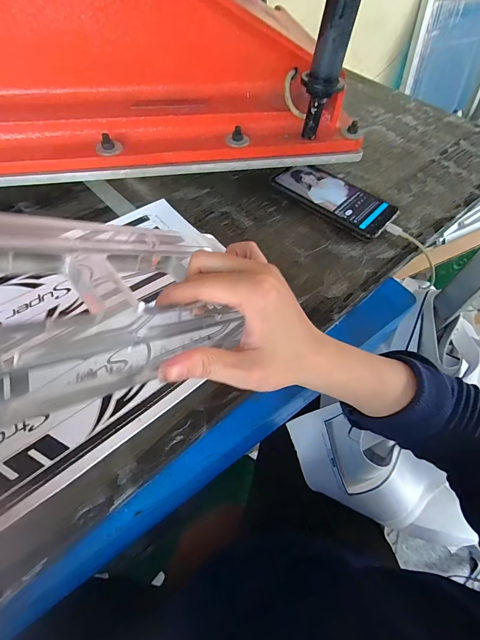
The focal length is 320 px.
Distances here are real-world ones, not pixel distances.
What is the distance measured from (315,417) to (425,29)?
1753 mm

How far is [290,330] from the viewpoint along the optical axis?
0.701 ft

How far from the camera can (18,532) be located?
20.9cm

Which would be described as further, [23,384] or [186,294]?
[23,384]

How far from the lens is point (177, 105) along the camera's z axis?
38.6 centimetres

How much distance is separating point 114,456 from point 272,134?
0.394 meters

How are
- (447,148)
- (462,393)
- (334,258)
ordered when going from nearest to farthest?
(462,393) < (334,258) < (447,148)

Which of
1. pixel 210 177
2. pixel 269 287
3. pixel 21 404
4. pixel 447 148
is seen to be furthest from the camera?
pixel 447 148

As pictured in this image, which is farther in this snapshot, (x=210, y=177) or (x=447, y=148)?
(x=447, y=148)

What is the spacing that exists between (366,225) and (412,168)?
19.0cm

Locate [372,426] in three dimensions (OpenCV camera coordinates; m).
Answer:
(0.123, 0.099, 0.293)

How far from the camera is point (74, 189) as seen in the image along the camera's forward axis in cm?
41.5

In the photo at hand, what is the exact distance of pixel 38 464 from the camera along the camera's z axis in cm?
23.4

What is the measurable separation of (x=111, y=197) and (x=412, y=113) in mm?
566

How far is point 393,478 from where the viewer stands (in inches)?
16.84

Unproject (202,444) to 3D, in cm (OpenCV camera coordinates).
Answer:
(-3.1, 10.3, 26.2)

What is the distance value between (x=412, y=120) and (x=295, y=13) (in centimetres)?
26.8

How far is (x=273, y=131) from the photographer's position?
396 mm

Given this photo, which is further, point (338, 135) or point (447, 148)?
point (447, 148)

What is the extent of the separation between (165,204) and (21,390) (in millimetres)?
269

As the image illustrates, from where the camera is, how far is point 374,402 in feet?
0.868

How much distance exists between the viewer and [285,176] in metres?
0.439

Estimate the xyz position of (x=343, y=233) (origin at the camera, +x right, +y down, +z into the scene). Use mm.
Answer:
(129, -107, 391)
